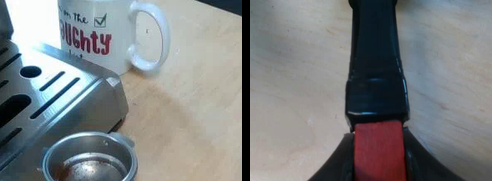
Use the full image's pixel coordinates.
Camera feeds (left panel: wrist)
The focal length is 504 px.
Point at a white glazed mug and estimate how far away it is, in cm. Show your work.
Location: (98, 17)
Endpoints: (58, 17), (165, 17)
Apparent size = 165 − 58 = 107 px
Actual size ≈ 10.8 cm
Depth = focal length × actual size / apparent size = 504 × 10.8 / 107 = 50.9 cm
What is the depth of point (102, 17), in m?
0.491
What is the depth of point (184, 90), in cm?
55.1
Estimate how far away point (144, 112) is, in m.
0.518
